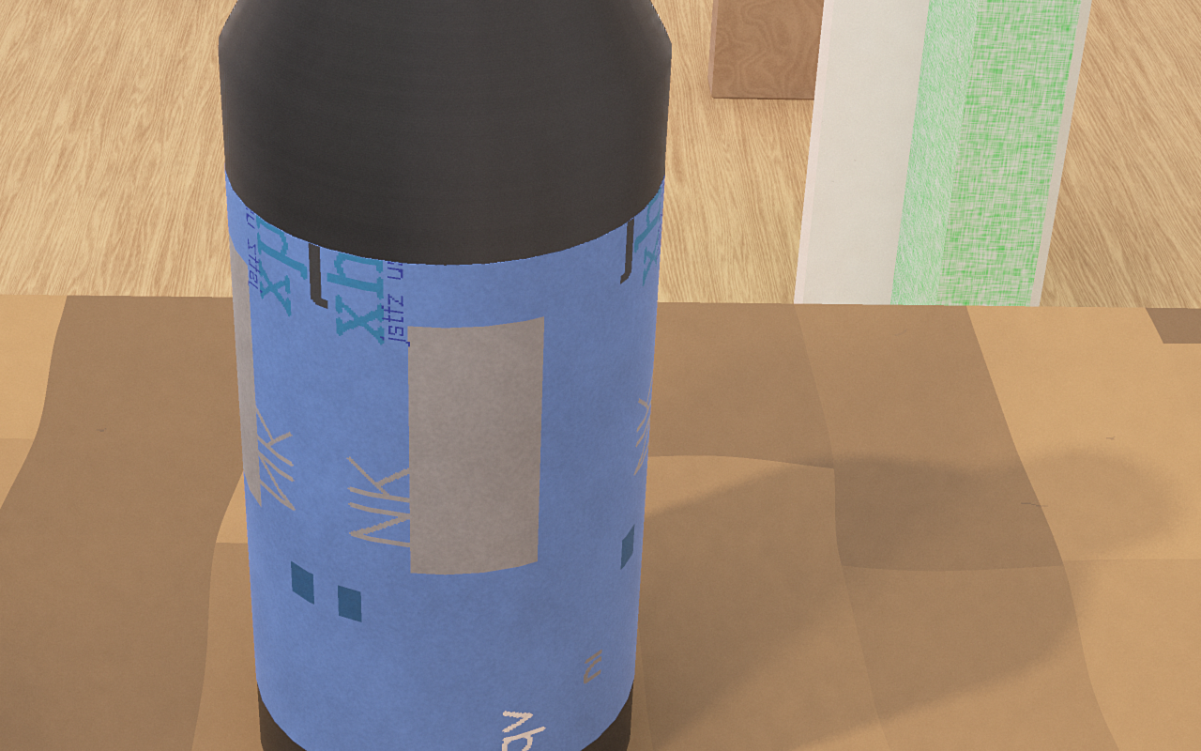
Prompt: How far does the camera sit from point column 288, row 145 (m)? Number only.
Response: 0.31

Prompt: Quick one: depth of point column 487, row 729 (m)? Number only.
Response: 0.36

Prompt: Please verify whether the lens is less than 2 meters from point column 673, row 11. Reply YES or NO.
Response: NO

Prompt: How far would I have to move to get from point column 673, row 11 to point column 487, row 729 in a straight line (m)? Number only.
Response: 2.49

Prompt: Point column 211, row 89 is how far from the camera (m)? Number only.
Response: 2.55

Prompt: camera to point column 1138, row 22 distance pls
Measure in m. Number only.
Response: 2.82

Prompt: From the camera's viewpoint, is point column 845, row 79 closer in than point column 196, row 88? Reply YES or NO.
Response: YES

